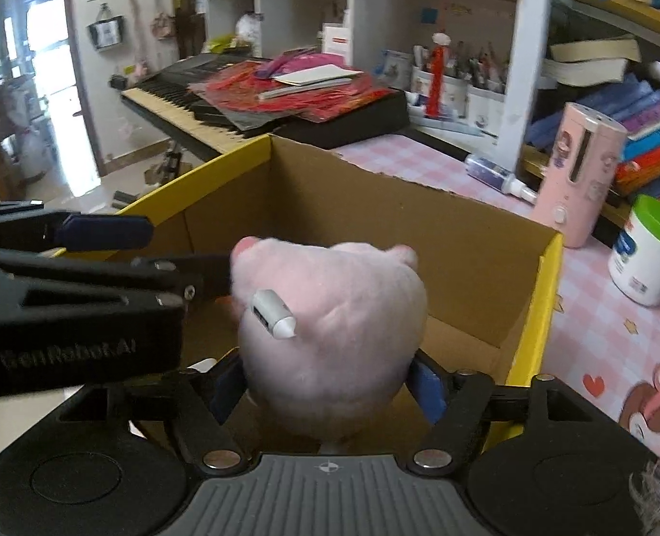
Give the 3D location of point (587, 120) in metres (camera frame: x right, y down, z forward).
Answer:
(0.271, -0.155, 0.282)

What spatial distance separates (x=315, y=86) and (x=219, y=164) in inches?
16.39

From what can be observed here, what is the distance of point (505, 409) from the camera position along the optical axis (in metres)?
0.08

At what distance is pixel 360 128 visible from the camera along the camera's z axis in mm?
563

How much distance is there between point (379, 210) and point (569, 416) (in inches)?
8.17

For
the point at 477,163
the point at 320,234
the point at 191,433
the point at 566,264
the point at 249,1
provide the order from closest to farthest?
the point at 191,433
the point at 320,234
the point at 566,264
the point at 477,163
the point at 249,1

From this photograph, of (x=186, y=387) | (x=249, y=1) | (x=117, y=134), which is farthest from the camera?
(x=117, y=134)

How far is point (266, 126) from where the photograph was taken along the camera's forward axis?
1.786 ft

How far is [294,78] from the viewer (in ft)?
2.03

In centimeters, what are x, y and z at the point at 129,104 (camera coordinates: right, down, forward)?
(-62.9, -51.4, 91.7)

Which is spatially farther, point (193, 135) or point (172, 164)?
point (172, 164)

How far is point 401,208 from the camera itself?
249 mm

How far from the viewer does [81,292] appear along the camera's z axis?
2.78 inches

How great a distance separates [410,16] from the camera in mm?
703

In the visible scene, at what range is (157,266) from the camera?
106mm

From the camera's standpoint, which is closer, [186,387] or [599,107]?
[186,387]

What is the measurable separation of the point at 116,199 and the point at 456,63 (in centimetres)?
138.3

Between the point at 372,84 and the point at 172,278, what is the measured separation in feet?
2.03

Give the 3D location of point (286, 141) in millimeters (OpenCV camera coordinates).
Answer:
(-35, -102, 277)

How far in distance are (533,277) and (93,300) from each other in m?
0.24

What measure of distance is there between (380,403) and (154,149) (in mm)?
2705

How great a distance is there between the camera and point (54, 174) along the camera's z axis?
7.180ft

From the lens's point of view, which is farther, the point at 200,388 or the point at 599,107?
the point at 599,107
